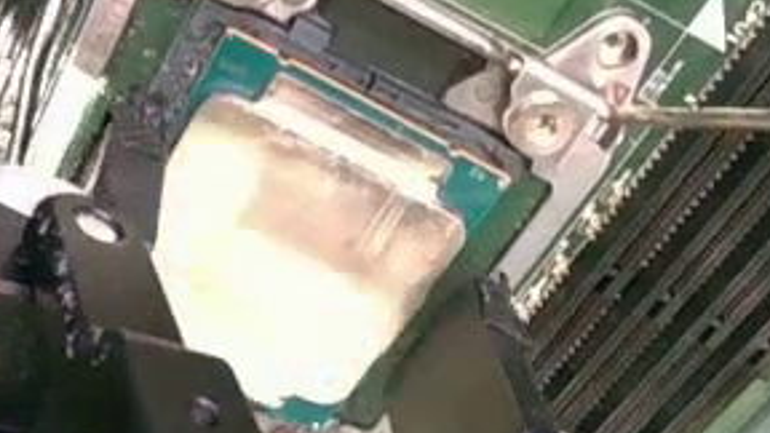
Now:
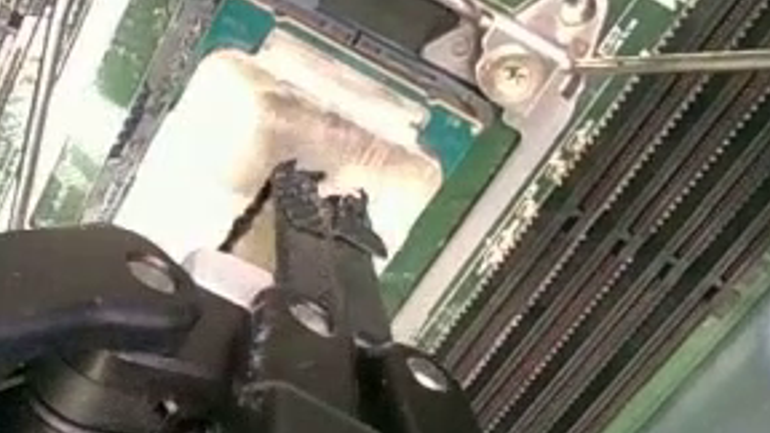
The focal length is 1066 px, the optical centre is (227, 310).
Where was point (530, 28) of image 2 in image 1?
[564, 71]
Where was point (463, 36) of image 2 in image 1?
[490, 80]
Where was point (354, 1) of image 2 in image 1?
[367, 42]
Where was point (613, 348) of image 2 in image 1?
[647, 413]
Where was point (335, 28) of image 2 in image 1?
[347, 71]
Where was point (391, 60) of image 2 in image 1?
[409, 107]
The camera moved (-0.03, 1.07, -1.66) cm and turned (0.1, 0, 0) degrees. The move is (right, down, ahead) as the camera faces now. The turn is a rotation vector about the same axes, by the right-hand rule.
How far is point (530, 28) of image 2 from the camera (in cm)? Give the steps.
Match in image 1: (564, 71)
Lens distortion: small
Without the rotation = (564, 71) rotated by (-0.1, 0, 0) degrees = (564, 73)
Parallax in y = 73 - 28 = 45 px
Pixels from centre = 73 - 310 = -237 px
Depth = (focal length · move down - pixels from centre · move ahead) / parallax = (1066 · 1.07 - (-237) · (-1.66)) / 45 = (1140.62 - 393.42) / 45 = 747.2 / 45 = 16.6 cm
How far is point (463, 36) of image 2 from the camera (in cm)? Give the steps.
Match in image 1: (490, 80)
Lens distortion: small
Without the rotation = (490, 80) rotated by (-0.1, 0, 0) degrees = (490, 82)
Parallax in y = 82 - 36 = 46 px
Pixels from centre = 82 - 310 = -228 px
Depth = (focal length · move down - pixels from centre · move ahead) / parallax = (1066 · 1.07 - (-228) · (-1.66)) / 46 = (1140.62 - 378.48) / 46 = 762.14 / 46 = 16.6 cm
